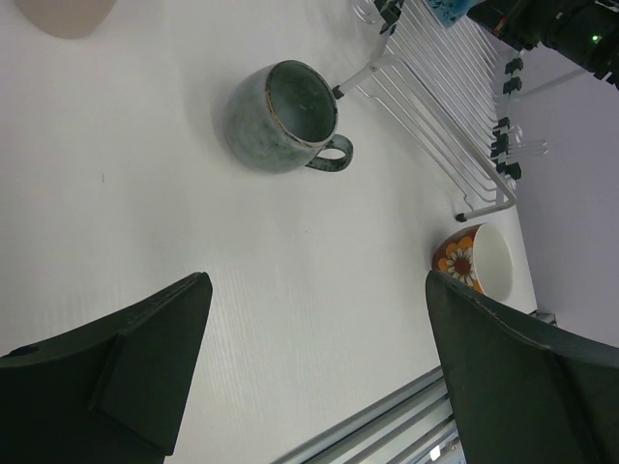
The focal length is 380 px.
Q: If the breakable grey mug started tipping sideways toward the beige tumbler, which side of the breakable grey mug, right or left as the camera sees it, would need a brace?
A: left
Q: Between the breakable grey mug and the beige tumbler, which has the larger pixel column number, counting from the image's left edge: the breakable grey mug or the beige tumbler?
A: the breakable grey mug
